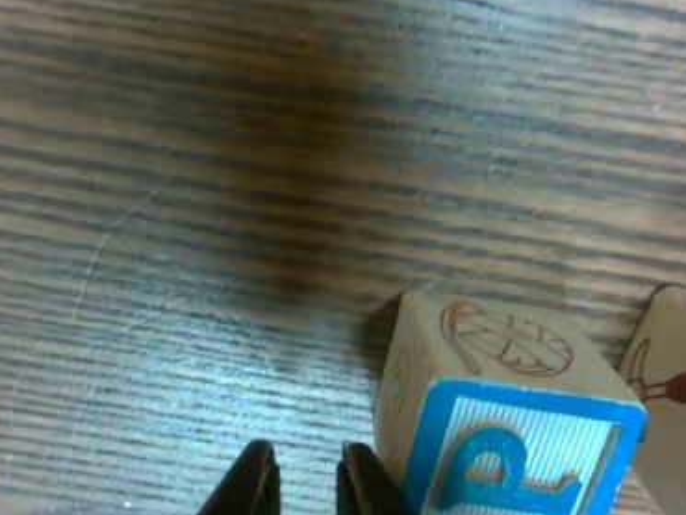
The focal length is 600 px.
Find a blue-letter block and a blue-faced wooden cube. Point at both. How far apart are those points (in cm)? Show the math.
Blue-letter block: pixel (521, 451), depth ≈ 7.9 cm
Blue-faced wooden cube: pixel (508, 414), depth ≈ 7.8 cm
Gap in the image plane ≈ 0.6 cm
Depth gap = 7.9 - 7.8 = 0.1 cm
Total distance = √(gap in the image plane² + depth gap²) = √(0.6² + 0.1²) = 0.6 cm
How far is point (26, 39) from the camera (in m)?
0.09
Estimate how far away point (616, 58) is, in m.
0.09
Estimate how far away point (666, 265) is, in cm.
10.3
